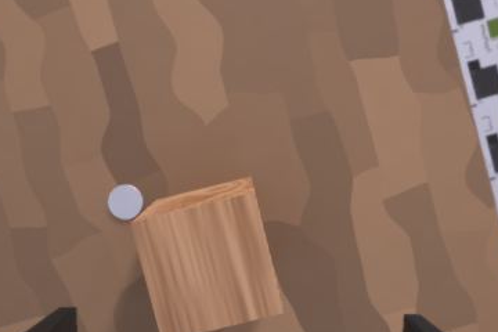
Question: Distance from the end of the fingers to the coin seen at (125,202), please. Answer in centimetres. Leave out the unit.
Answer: 14.9

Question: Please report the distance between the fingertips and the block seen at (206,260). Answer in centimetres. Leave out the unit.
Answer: 7.9

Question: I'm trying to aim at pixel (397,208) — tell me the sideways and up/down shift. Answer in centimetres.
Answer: 9.2 to the right; 0.0 up

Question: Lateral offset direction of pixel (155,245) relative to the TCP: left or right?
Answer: left

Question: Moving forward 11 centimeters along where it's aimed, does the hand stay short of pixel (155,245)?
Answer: no

